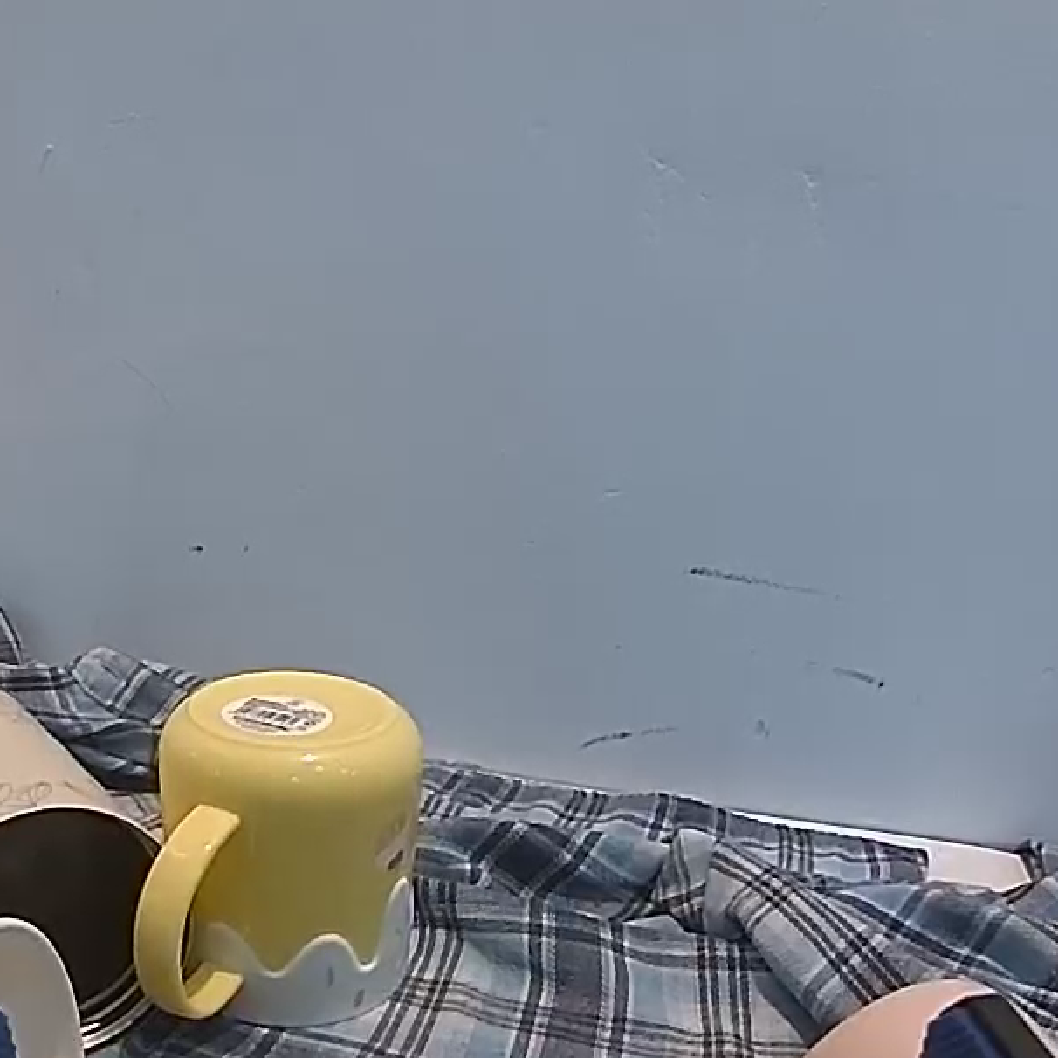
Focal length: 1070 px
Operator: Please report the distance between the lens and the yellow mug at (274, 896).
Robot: roughly 30.6 centimeters
